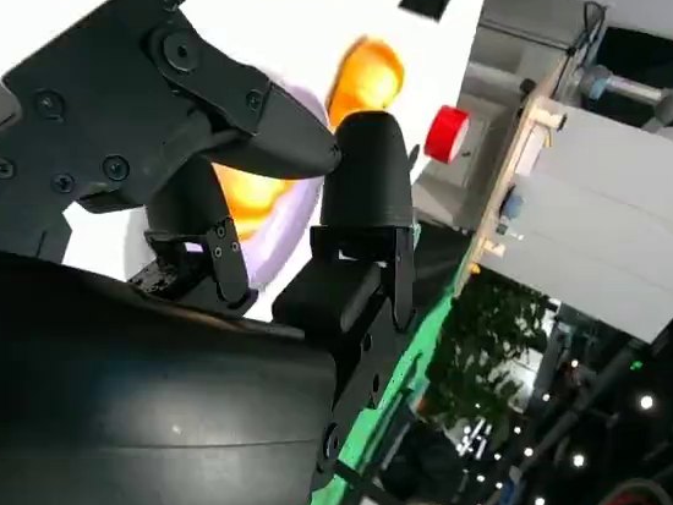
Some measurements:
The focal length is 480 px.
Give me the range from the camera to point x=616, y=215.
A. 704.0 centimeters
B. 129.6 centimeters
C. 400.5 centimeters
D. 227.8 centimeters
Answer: D. 227.8 centimeters
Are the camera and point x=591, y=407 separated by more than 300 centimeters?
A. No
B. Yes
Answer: B. Yes
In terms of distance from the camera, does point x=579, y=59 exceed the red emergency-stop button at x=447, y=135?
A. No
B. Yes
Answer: B. Yes
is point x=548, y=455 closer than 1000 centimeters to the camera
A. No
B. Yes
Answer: B. Yes
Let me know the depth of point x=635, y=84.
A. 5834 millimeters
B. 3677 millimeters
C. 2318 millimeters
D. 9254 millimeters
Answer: C. 2318 millimeters
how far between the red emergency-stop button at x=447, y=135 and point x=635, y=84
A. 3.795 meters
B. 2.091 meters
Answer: B. 2.091 meters
